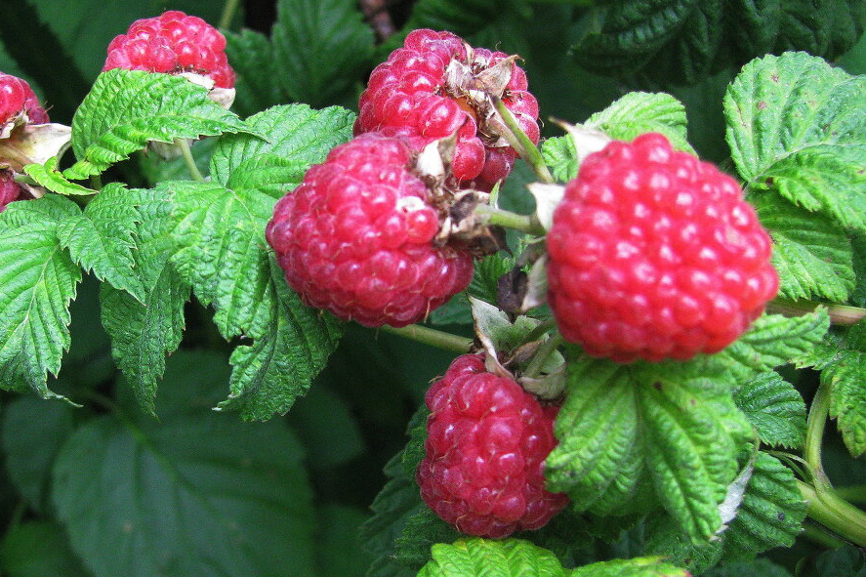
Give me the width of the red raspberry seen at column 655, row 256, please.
Best guess: 1.8 cm.
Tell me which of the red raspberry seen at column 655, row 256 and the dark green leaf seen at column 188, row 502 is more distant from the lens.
That's the dark green leaf.
